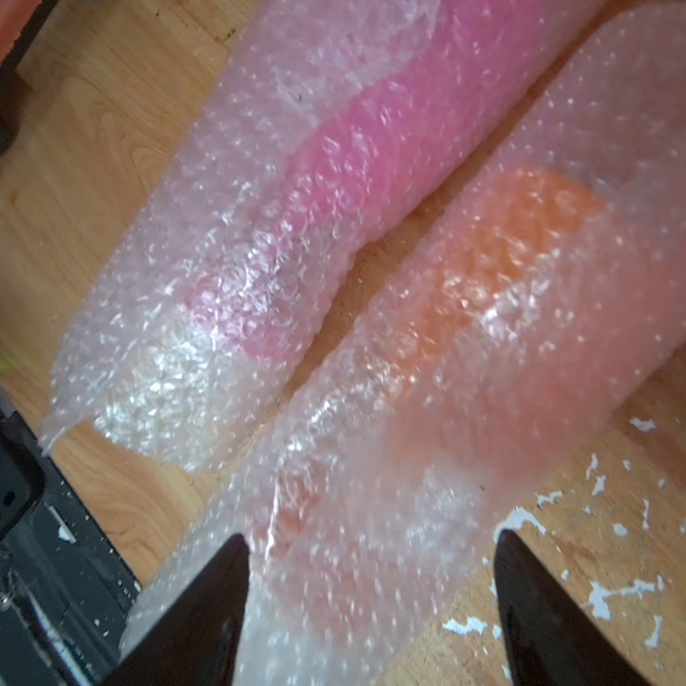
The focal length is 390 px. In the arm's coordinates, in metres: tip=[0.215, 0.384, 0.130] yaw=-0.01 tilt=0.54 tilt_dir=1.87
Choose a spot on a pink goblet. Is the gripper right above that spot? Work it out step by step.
Pink goblet: pixel (353, 167)
Spot straight below the gripper: (416, 450)
Error right in the picture ≈ -0.017 m
Error up in the picture ≈ 0.111 m
Picture right, in the arm's axes = (cos(yaw), sin(yaw)) = (cos(-0.01), sin(-0.01)) = (1.000, -0.010)
Picture up, in the arm's axes = (-sin(yaw), cos(yaw)) = (0.010, 1.000)
Move = error right * picture right + error up * picture up = -0.017 * (1.000, -0.010) + 0.111 * (0.010, 1.000) = (-0.016, 0.111) m
Goal = tip + move = (0.215, 0.384) + (-0.016, 0.111) = (0.199, 0.495) m
Distance to move = sqrt((-0.016)^2 + 0.111^2) = 0.112 m
Lined up (within 0.02 m)? 0.112 >= 0.02, so no
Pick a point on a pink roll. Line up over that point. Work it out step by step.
Pink roll: pixel (216, 248)
Spot straight below the gripper: (416, 450)
Error right in the picture ≈ -0.065 m
Error up in the picture ≈ 0.082 m
Picture right, in the arm's axes = (cos(yaw), sin(yaw)) = (cos(-0.01), sin(-0.01)) = (1.000, -0.010)
Picture up, in the arm's axes = (-sin(yaw), cos(yaw)) = (0.010, 1.000)
Move = error right * picture right + error up * picture up = -0.065 * (1.000, -0.010) + 0.082 * (0.010, 1.000) = (-0.064, 0.083) m
Goal = tip + move = (0.215, 0.384) + (-0.064, 0.083) = (0.151, 0.467) m
Distance to move = sqrt((-0.064)^2 + 0.083^2) = 0.105 m
Lined up before the move (within 0.02 m)? 0.105 >= 0.02, so no
